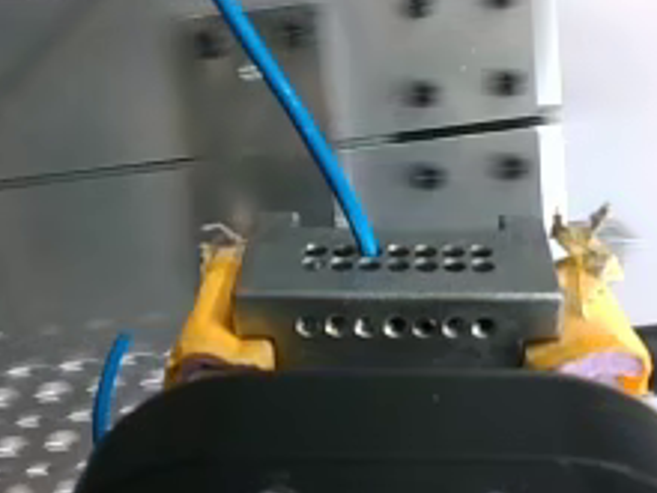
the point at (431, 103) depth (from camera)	0.338 meters
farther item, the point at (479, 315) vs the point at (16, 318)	The point at (16, 318)
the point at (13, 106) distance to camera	0.350 meters
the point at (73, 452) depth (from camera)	0.359 meters
